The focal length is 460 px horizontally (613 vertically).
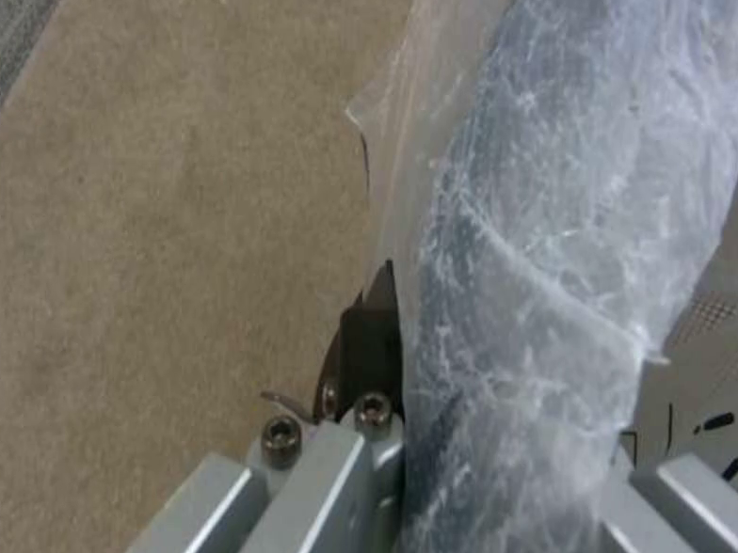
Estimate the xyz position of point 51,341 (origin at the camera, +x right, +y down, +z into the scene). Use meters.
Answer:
(-0.267, 0.041, 0.380)

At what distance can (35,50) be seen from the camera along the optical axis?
47.3 centimetres

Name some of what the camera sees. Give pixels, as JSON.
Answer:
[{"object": "crinkled clear liner", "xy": [531, 271]}]

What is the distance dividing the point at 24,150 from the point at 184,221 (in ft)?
0.536

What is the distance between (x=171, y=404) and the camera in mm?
377

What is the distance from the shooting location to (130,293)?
1.320 feet

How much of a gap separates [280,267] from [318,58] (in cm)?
19.6

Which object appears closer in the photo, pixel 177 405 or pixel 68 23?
pixel 177 405

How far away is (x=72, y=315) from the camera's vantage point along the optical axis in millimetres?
389

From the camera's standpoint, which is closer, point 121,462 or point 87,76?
point 121,462

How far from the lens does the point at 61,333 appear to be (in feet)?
1.259

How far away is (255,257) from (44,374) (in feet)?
0.617

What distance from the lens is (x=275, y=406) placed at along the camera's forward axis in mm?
389

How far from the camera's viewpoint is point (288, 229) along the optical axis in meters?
0.443

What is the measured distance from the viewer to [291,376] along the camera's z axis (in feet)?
1.305

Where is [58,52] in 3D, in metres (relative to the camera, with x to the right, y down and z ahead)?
(-0.320, -0.174, 0.474)

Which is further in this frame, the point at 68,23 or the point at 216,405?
the point at 68,23

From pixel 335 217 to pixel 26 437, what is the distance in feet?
0.965
